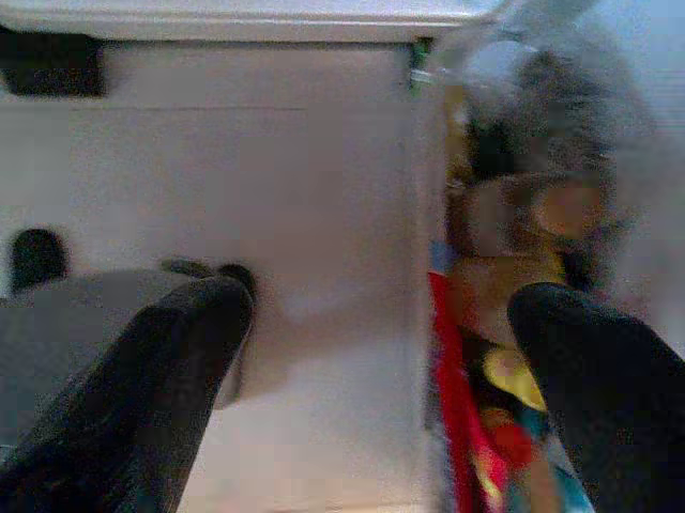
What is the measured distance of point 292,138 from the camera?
622 millimetres

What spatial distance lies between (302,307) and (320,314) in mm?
29

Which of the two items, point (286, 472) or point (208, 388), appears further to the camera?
point (286, 472)

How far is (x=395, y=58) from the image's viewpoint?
2.040ft

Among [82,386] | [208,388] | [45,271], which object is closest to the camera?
[82,386]

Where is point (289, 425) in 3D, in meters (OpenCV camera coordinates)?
(-0.079, 0.260, 0.647)

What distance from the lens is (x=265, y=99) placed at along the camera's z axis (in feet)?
2.017

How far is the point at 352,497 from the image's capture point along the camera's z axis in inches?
26.23

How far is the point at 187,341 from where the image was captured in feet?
0.242

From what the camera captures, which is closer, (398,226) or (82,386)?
(82,386)

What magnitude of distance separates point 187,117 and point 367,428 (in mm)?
527

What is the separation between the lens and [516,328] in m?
0.103

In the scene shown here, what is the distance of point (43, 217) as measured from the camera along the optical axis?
601mm

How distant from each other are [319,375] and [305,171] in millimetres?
302

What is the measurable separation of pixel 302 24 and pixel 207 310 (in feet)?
1.801

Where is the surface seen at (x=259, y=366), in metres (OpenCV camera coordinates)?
(-0.122, 0.167, 0.635)

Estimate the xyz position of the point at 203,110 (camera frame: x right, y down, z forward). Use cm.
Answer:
(-19.5, -20.0, 60.9)

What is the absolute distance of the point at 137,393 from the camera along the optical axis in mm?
61

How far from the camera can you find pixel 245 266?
0.628 m

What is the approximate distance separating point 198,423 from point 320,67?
61.2 cm

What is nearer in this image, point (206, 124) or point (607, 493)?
point (607, 493)

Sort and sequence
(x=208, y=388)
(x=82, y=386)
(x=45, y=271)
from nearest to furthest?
(x=82, y=386), (x=208, y=388), (x=45, y=271)

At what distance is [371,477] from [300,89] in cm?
59.1
